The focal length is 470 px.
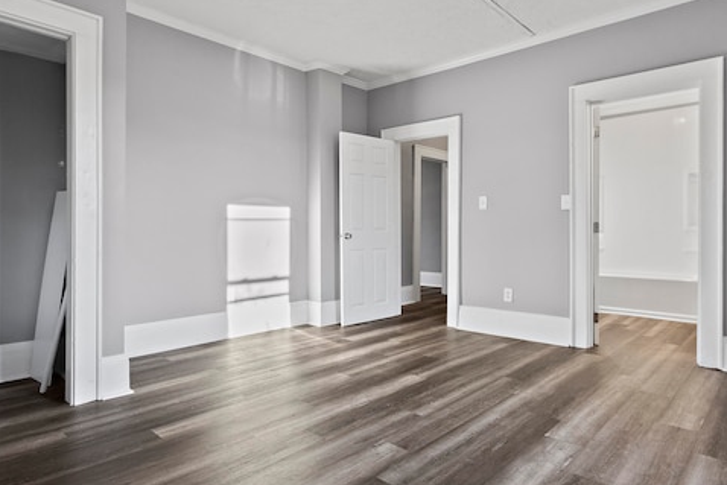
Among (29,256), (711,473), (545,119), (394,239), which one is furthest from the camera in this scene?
(394,239)

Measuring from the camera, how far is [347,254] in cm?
492

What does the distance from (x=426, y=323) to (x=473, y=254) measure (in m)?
0.93

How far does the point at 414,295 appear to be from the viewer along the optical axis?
6.66 m

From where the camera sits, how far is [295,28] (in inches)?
158

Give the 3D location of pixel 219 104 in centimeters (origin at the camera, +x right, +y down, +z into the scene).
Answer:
(-129, -125, 425)

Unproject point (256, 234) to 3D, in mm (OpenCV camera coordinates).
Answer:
(-1030, -78, 4576)

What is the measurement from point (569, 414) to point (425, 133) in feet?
10.8

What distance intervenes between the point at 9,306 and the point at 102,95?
1.65 meters

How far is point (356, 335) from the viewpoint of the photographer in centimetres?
450

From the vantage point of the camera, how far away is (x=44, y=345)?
126 inches

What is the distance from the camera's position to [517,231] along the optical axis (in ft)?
14.4

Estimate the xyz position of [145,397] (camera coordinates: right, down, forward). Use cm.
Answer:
(-130, 92, 287)

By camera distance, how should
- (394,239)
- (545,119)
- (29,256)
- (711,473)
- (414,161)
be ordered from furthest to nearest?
(414,161) > (394,239) > (545,119) > (29,256) > (711,473)

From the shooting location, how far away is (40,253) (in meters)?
3.43

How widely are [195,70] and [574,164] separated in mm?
3352

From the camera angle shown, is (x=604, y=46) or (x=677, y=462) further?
(x=604, y=46)

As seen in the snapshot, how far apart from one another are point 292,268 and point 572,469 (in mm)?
3385

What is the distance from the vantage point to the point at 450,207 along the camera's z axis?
191 inches

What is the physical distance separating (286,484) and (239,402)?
0.99 m

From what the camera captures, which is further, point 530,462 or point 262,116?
point 262,116

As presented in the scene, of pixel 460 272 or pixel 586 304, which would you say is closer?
pixel 586 304

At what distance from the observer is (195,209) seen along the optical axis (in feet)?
13.5
